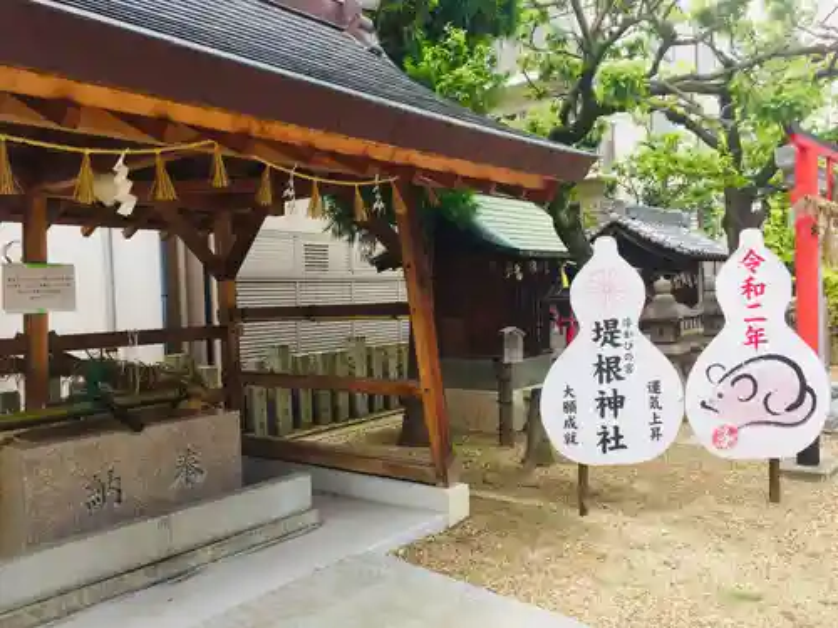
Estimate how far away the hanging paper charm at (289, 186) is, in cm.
570.7
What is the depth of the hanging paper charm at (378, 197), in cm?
637.5
